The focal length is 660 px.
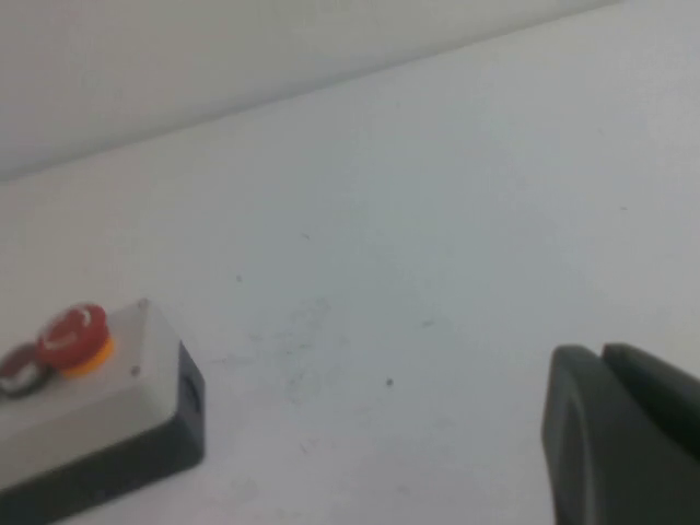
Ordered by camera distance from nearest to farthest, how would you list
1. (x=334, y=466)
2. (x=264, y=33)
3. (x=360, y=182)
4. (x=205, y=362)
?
(x=334, y=466) → (x=205, y=362) → (x=360, y=182) → (x=264, y=33)

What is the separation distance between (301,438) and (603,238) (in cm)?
20.6

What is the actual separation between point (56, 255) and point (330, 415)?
385 mm

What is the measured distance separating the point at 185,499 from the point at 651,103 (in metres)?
0.414

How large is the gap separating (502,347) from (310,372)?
0.109 meters

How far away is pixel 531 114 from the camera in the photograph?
1.753ft

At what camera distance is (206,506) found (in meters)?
0.331

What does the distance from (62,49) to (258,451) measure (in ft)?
1.725

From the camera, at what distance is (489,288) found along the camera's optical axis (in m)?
0.384

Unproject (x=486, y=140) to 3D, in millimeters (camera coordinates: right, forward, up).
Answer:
(115, 525, 103)

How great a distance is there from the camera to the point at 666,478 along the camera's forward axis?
69mm

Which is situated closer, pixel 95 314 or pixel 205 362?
pixel 95 314

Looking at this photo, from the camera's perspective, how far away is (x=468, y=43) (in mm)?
707

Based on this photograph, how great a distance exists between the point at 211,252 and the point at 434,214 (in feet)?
0.602

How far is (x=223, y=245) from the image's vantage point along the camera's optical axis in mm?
531

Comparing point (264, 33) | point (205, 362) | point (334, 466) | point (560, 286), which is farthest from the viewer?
point (264, 33)

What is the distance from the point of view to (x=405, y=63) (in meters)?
0.718

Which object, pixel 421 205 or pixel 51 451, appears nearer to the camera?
pixel 51 451

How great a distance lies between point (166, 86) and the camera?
2.343 ft

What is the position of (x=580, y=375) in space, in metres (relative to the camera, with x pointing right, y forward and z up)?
(0.036, 0.099, -0.016)

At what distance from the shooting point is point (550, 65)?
595mm

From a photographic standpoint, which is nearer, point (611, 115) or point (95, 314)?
point (95, 314)

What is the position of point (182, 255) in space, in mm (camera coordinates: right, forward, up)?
(-130, 541, 12)
